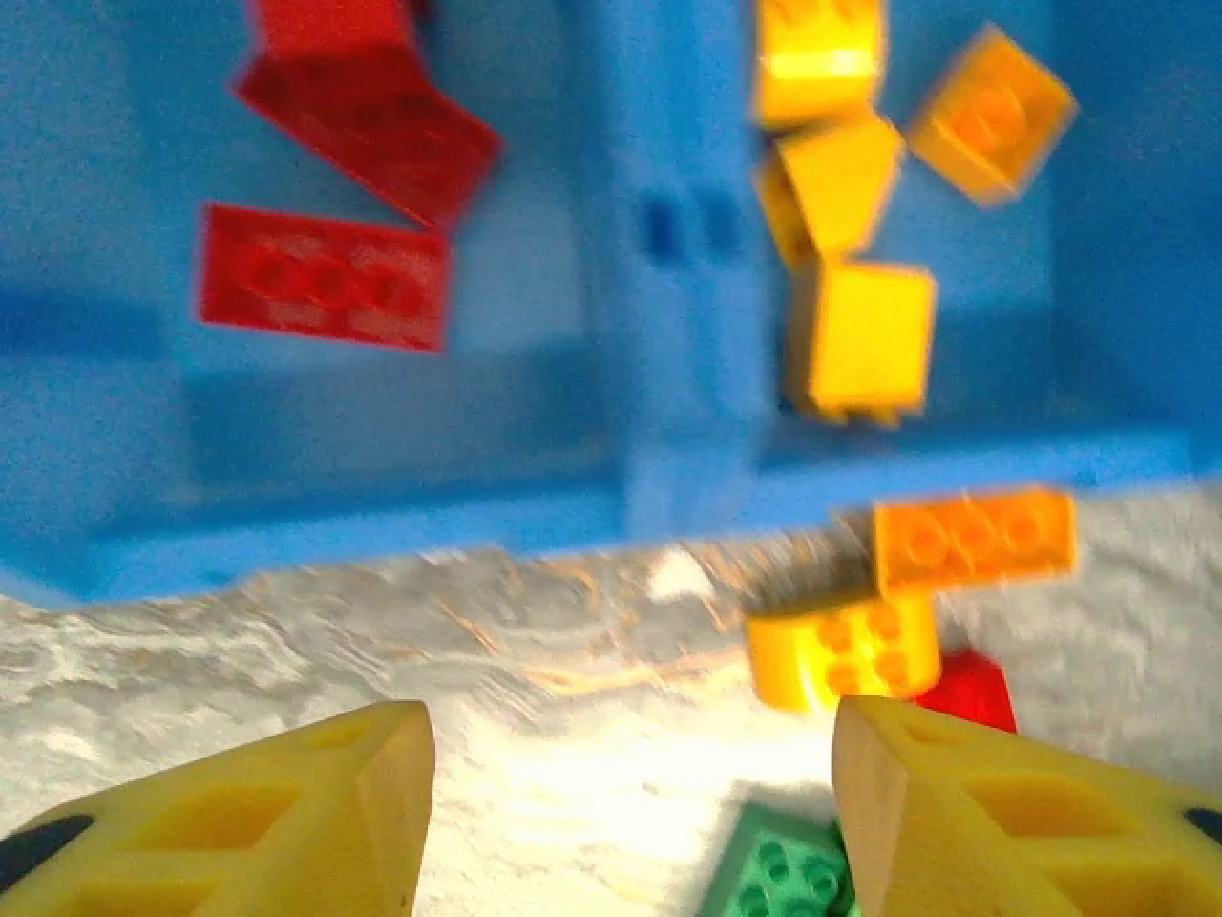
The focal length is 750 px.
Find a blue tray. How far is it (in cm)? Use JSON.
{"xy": [184, 457], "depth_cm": 22.3}
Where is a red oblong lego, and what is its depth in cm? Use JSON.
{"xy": [281, 272], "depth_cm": 20.3}
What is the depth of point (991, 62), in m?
0.215
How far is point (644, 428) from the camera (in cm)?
13.1
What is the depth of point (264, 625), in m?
0.237
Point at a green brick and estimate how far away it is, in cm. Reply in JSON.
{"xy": [783, 868], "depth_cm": 24.0}
